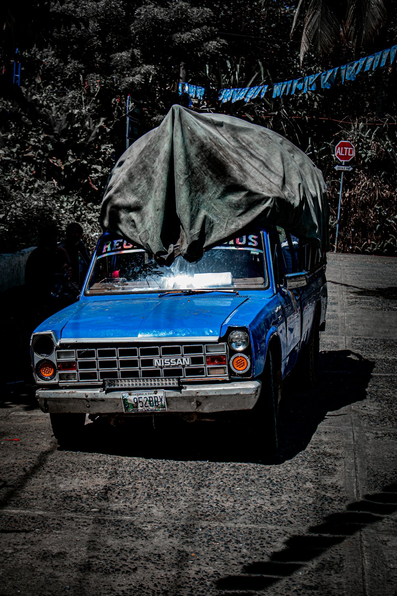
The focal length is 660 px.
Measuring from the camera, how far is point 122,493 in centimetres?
468

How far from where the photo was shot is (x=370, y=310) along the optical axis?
41.5ft

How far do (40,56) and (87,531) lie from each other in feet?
60.5

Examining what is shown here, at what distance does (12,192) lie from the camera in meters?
14.3

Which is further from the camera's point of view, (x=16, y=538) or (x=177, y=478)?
(x=177, y=478)

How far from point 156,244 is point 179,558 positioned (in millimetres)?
2807

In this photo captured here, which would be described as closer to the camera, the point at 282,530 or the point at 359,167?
the point at 282,530

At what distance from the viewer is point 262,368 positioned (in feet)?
16.4

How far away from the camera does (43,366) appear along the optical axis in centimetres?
517

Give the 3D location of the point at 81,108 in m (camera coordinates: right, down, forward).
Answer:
(-3.16, -5.09, 17.91)

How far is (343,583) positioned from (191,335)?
6.68 ft

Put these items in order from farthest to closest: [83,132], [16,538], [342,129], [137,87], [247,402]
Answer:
[342,129]
[137,87]
[83,132]
[247,402]
[16,538]

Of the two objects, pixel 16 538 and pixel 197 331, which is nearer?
pixel 16 538

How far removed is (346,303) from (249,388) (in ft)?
29.3

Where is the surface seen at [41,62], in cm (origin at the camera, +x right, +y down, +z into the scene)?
(-471, -703, 1989)

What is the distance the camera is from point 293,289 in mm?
6609

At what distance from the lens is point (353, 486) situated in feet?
15.6

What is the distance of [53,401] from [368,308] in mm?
8901

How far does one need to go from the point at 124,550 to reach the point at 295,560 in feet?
3.20

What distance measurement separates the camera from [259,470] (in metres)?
5.08

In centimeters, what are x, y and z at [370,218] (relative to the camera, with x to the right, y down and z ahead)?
(565, -261, 2180)

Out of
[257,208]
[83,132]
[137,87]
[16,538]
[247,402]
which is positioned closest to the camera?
[16,538]

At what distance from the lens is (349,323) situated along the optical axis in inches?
449
